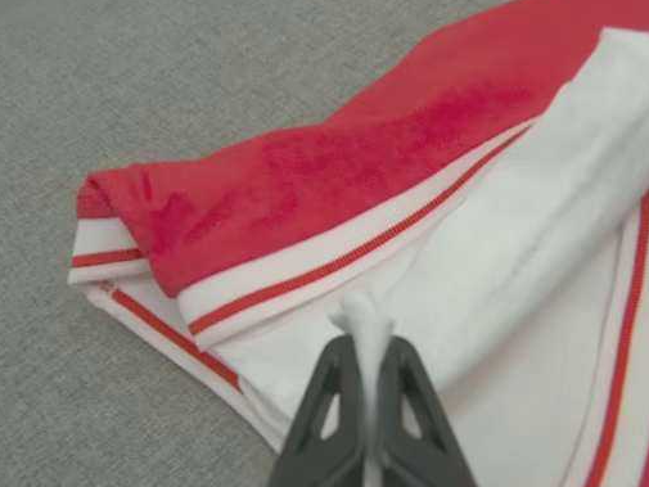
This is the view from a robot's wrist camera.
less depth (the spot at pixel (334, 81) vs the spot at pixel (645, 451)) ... The spot at pixel (645, 451).
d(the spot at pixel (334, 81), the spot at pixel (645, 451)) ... 17.1 centimetres.
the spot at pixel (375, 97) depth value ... 23.2 centimetres.
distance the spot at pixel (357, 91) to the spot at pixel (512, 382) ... 12.8 centimetres.
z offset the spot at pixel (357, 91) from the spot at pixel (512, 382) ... 7.8 centimetres.
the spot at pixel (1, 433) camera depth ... 18.8 centimetres.
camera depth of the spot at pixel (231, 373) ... 18.2 centimetres.
